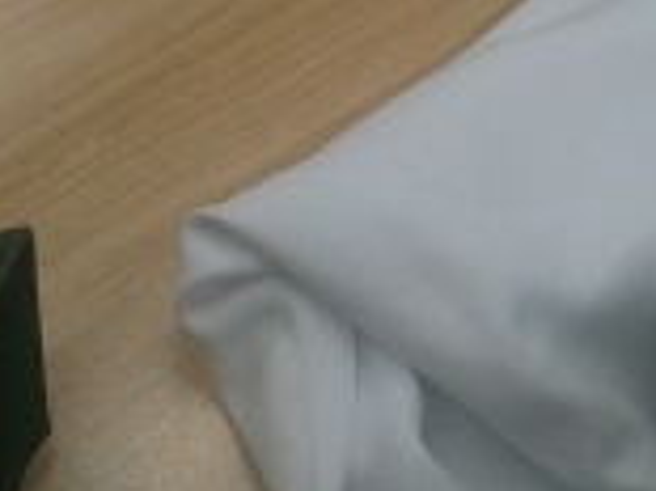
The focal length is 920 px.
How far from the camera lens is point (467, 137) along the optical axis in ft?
0.33

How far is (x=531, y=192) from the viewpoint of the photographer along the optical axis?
98 millimetres

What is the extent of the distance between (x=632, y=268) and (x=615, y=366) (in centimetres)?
1.0

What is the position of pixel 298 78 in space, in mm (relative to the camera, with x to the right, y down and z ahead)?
(-5, -25, 136)

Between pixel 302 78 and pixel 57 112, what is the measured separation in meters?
0.04

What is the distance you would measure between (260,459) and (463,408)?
2.3 centimetres

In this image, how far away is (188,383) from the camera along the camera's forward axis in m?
0.11

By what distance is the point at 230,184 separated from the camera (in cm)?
12.5

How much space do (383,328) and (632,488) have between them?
0.03 meters

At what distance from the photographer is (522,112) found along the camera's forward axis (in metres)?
0.10

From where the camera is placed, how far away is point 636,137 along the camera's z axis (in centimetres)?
10.5

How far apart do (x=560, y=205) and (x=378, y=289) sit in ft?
0.07

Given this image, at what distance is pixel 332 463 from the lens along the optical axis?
0.09 meters

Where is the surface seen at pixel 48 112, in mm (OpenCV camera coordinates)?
(-39, -19, 127)

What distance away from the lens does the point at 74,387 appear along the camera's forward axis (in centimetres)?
10.8

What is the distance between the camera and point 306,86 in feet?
0.44

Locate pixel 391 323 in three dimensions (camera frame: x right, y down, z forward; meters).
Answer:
(0.006, 0.008, 0.090)

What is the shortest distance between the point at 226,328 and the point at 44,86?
0.06 meters
